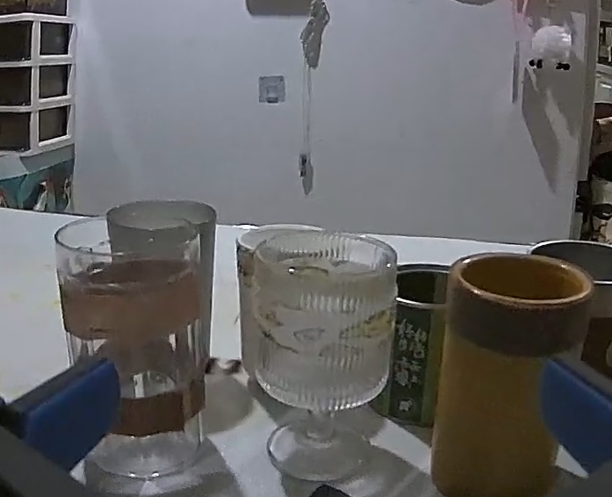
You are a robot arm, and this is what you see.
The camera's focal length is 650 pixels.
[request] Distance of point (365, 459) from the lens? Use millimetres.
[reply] about 344 millimetres
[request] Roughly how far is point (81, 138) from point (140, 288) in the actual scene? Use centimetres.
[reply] about 119.7 centimetres
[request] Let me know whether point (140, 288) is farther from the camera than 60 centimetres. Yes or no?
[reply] no
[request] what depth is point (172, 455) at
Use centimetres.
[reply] about 32.7 centimetres
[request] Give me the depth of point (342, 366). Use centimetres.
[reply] about 29.7 centimetres
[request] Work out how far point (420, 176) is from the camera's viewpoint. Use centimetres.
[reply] about 129.4 centimetres
